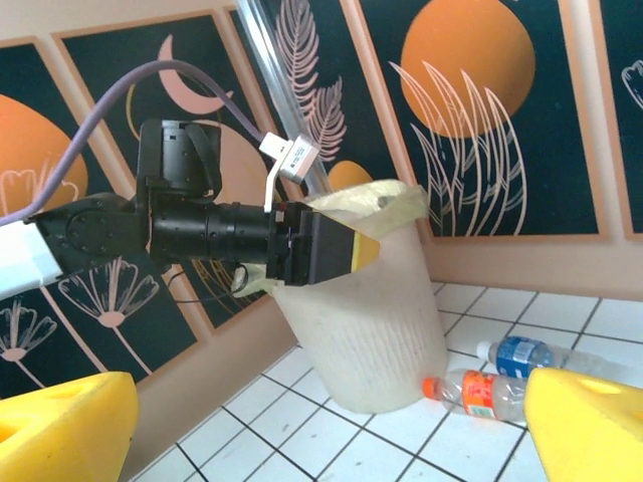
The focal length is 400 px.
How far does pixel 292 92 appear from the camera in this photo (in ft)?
3.089

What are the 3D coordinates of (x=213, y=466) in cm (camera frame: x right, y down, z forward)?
(-17.3, 35.5, 63.2)

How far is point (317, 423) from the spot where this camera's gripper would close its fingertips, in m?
0.594

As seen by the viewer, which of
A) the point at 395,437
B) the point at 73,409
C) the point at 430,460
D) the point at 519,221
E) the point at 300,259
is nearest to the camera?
the point at 73,409

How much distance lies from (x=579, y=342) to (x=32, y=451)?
677 mm

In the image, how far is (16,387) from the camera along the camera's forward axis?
0.639 m

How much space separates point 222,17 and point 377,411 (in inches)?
33.60

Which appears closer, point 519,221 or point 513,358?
point 513,358

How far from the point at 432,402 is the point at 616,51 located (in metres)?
0.528

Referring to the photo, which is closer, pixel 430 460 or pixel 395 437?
pixel 430 460

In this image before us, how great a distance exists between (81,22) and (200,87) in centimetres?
22.7

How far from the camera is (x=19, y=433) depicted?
0.064 metres

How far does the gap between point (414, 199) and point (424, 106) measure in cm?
28.2

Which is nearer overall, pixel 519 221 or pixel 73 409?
pixel 73 409

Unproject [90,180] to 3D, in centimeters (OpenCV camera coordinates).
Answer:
(-41.3, -11.7, 70.6)

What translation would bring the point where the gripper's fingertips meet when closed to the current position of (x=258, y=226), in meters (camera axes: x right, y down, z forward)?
(-0.058, -0.051, 0.264)

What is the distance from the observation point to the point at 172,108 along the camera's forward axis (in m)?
0.797

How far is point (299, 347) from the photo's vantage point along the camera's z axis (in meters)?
0.866

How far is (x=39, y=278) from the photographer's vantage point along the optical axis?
33.6 cm

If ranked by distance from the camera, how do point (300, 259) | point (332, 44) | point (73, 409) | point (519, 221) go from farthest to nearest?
1. point (332, 44)
2. point (519, 221)
3. point (300, 259)
4. point (73, 409)

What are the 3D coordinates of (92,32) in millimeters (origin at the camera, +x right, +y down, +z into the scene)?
(-411, -383, 707)

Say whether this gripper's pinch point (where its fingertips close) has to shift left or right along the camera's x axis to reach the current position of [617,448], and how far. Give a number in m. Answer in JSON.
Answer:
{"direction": "right", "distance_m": 0.047}

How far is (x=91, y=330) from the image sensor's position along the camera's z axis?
70.6 cm

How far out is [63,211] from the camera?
340 mm

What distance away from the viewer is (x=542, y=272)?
71.2 centimetres

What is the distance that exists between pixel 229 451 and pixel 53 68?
71.0cm

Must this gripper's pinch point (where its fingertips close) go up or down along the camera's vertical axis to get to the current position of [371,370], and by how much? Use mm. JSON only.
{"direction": "down", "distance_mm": 145}
